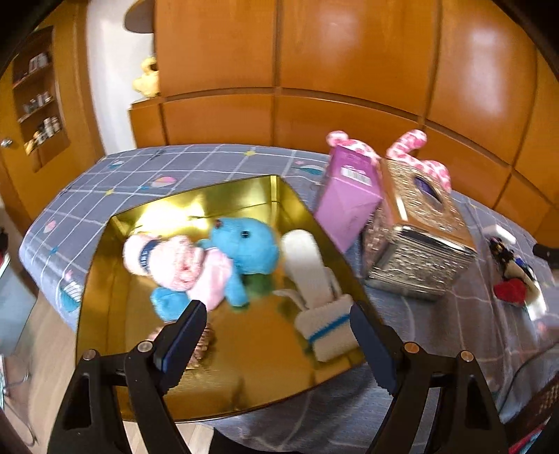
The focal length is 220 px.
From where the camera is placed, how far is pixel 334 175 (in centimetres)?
21.6

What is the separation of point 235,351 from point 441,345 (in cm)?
23.4

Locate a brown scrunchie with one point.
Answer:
(203,344)

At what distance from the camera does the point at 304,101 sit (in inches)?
17.83

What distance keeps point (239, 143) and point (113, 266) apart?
0.487m

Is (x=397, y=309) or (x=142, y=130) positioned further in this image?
(x=142, y=130)

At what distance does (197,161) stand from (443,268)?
53.3 centimetres

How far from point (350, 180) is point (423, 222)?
0.298 feet

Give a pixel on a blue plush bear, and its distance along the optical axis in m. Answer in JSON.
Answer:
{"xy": [245, 244], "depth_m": 0.207}

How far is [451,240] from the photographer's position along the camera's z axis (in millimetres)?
159

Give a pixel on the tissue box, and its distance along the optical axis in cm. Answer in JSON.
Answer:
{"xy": [419, 238], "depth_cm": 16.7}

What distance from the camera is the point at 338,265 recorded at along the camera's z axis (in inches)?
8.00

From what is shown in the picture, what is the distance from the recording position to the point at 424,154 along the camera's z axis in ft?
1.470

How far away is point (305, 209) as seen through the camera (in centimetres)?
25.5

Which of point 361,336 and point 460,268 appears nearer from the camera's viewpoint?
point 361,336

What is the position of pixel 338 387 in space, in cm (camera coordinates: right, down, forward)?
(5.7, 13.4, 16.1)

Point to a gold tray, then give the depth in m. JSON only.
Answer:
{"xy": [105, 279], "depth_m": 0.211}

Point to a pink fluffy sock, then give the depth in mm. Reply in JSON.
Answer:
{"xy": [168, 258], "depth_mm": 188}

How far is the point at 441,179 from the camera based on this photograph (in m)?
0.270

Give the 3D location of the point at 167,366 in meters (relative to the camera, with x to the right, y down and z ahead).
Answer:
(-0.041, 0.046, 0.063)

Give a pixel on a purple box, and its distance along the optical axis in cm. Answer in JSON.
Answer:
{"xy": [349, 199], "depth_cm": 22.2}

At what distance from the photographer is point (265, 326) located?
0.677 feet

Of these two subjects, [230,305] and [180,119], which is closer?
[230,305]
